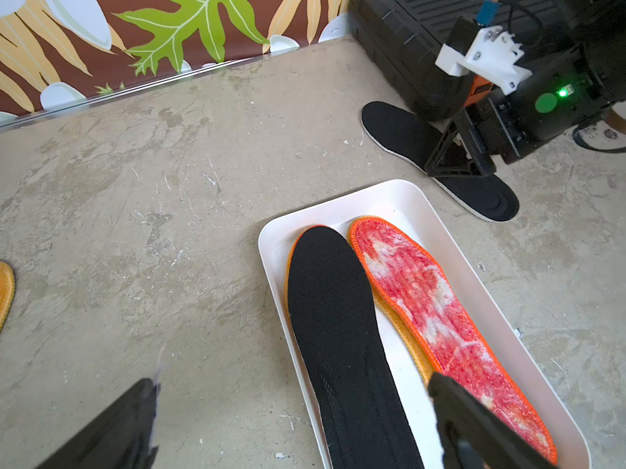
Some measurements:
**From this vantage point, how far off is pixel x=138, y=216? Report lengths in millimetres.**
343 mm

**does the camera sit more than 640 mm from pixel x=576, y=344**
Nope

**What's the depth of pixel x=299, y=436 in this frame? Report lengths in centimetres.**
24.5 cm

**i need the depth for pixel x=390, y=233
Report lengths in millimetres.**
316 mm

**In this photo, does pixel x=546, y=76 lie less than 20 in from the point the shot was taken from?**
Yep

